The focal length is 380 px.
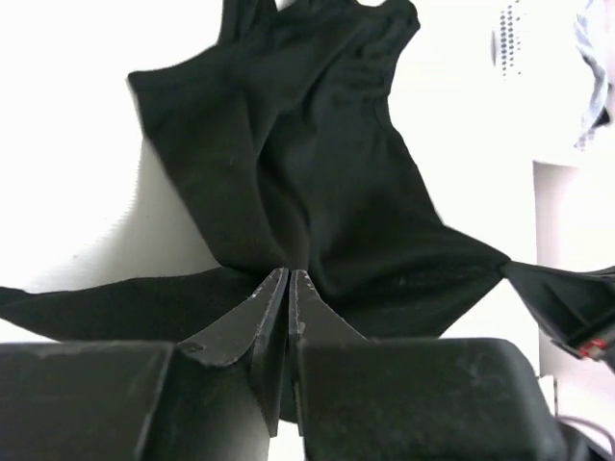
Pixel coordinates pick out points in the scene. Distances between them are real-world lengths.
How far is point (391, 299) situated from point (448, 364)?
0.319 metres

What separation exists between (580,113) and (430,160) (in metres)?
0.386

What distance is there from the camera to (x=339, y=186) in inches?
15.57

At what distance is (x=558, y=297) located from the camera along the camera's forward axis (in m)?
0.331

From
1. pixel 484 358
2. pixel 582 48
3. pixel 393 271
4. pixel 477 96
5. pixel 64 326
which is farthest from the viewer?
pixel 582 48

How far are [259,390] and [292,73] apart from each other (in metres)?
0.340

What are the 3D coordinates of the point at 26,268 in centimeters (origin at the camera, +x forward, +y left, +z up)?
(23.2, 17.9, -2.4)

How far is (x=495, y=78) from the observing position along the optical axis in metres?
0.658

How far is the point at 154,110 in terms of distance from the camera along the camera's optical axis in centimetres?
28.7

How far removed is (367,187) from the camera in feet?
1.381

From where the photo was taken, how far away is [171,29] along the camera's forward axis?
0.302 metres

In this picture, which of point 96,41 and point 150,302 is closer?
point 150,302

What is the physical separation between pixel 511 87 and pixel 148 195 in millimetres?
626

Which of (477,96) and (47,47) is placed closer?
(47,47)

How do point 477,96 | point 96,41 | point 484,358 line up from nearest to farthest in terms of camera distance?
point 484,358, point 96,41, point 477,96

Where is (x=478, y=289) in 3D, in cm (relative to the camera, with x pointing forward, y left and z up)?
(35.7, -16.3, -5.6)

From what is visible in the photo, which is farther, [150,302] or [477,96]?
[477,96]

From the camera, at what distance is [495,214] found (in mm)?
633

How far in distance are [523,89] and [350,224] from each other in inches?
19.17

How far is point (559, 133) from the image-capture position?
65.7 cm

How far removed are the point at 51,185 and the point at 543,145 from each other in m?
0.732

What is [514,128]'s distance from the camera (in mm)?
648

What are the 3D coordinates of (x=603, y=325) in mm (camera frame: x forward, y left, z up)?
(313, -247, -79)
